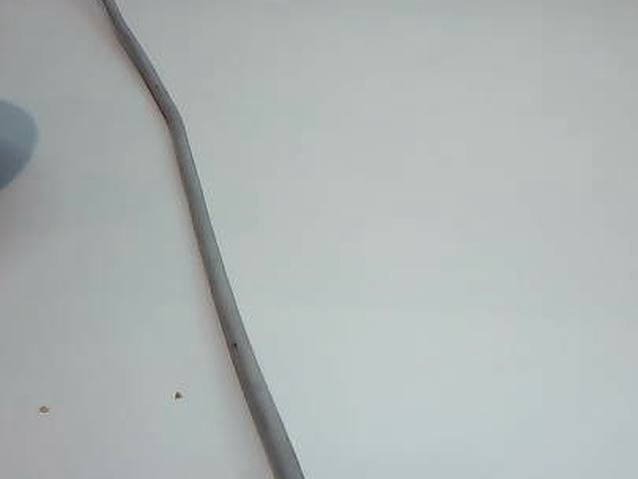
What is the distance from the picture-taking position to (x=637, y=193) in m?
0.309

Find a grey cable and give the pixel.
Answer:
(205, 243)

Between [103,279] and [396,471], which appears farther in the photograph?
[103,279]

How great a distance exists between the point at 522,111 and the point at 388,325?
165 mm

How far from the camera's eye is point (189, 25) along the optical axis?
456mm

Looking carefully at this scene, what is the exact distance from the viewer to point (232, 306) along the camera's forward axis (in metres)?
0.272

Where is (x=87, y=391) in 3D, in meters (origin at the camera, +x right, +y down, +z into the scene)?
(-0.076, 0.050, 0.248)

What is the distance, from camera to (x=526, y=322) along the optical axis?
257mm

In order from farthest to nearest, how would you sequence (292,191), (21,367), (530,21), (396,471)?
(530,21), (292,191), (21,367), (396,471)

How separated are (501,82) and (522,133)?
5.1 centimetres

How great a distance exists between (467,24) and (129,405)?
31.6cm

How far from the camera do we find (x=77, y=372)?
254 millimetres

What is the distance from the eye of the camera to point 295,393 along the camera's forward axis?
0.241 m

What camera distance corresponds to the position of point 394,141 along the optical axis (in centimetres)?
35.1

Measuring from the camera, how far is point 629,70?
15.40 inches

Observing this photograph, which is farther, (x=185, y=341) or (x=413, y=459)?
(x=185, y=341)

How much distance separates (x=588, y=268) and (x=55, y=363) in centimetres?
19.9

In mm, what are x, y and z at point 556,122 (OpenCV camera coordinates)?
(121, -60, 356)
